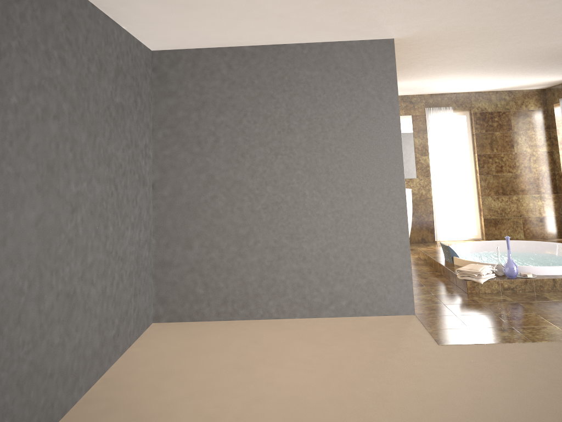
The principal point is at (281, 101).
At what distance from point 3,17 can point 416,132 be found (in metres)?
7.02

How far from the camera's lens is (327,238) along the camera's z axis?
4287 mm

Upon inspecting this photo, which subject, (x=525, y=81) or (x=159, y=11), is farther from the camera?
(x=525, y=81)

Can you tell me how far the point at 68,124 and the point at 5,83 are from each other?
0.65m

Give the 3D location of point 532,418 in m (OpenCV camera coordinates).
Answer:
(1.28, 1.62, 2.43)

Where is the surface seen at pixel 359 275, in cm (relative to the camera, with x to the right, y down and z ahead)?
(70, 154, 423)

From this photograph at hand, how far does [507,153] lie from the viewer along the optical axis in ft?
26.5

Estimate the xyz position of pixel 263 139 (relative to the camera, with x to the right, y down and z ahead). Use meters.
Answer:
(-0.17, 0.35, 4.43)

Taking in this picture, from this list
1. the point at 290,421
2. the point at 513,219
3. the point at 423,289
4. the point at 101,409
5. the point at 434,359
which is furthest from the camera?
the point at 513,219

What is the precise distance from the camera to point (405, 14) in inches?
149

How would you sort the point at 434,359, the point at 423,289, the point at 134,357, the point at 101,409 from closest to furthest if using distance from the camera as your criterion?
the point at 101,409, the point at 434,359, the point at 134,357, the point at 423,289

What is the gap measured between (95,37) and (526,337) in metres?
3.83

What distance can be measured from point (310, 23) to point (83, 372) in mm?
2919

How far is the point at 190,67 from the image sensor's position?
4557 mm

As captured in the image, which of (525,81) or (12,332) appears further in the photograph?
(525,81)

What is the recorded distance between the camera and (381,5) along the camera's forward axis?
3.56 meters

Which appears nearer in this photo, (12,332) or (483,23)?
(12,332)

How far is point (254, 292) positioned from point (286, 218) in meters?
0.71

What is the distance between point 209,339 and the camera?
3.76 m

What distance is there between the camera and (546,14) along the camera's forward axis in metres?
3.96

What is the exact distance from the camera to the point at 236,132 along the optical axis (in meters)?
4.45

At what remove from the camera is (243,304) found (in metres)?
4.23

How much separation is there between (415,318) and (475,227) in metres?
6.28
